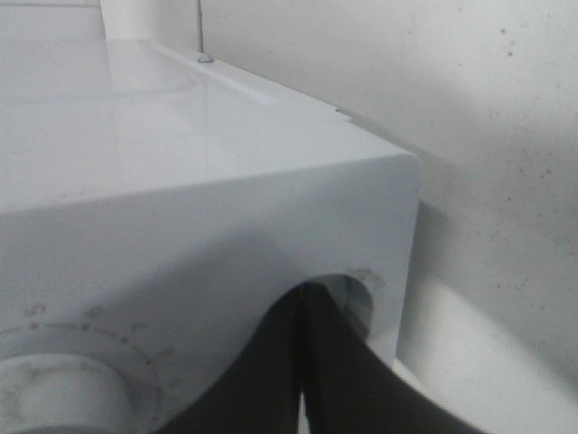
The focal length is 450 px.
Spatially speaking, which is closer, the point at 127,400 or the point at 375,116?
the point at 127,400

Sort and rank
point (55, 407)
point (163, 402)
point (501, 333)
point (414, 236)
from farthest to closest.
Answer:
point (414, 236)
point (501, 333)
point (163, 402)
point (55, 407)

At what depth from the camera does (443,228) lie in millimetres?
131

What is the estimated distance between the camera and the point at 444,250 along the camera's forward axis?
0.132 meters

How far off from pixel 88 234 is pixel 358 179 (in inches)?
2.25

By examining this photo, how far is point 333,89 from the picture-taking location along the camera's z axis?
7.12 inches

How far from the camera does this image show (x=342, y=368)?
0.080 meters

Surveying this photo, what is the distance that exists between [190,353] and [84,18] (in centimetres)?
73.4

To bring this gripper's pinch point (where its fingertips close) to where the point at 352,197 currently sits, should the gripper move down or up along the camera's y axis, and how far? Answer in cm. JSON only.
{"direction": "up", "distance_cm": 3.2}

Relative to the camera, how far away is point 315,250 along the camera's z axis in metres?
0.103

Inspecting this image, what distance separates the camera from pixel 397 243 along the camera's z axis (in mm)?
114

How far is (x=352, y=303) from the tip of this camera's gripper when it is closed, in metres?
0.017

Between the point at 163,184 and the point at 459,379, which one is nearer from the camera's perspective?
the point at 163,184

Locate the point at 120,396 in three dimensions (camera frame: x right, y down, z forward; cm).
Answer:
(-3.1, 3.6, 8.4)

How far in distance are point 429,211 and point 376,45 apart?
0.061 m

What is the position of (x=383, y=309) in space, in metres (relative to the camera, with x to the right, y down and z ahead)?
(0.025, 0.029, 0.119)

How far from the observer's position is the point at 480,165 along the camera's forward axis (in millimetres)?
118

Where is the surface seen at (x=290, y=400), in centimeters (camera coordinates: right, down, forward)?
(0.0, 3.1, 7.0)

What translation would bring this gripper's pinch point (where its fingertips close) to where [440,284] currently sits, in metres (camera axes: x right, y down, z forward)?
(0.045, -0.006, 0.015)

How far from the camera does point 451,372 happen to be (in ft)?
0.445

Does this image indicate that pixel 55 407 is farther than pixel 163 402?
No

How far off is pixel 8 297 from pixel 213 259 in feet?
0.114

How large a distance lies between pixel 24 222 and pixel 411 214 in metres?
0.083

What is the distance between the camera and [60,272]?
7.7 centimetres

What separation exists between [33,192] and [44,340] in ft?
0.083

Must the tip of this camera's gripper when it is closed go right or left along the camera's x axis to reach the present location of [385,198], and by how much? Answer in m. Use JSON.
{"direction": "right", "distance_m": 0.023}

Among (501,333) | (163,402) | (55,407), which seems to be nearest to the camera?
(55,407)
